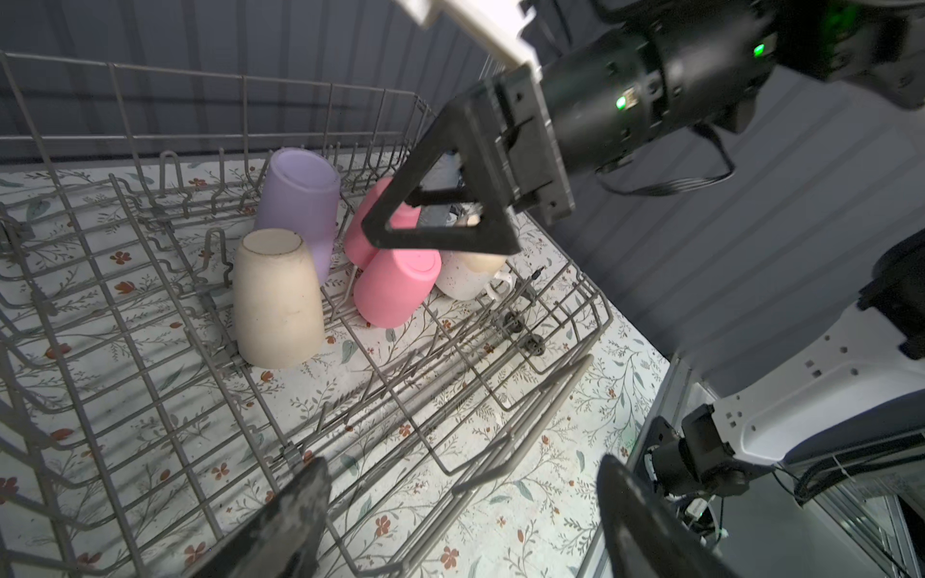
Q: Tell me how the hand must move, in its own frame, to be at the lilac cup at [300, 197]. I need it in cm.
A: Left: 14.2 centimetres, up: 2.6 centimetres, forward: 23.3 centimetres.
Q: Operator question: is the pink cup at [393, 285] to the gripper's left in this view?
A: Yes.
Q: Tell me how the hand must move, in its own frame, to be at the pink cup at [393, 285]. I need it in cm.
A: Left: 7.0 centimetres, down: 6.5 centimetres, forward: 25.1 centimetres.
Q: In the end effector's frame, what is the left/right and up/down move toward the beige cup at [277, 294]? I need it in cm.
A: Left: 15.2 centimetres, down: 3.7 centimetres.
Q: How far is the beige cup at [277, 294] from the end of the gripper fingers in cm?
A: Approximately 23.9 centimetres.
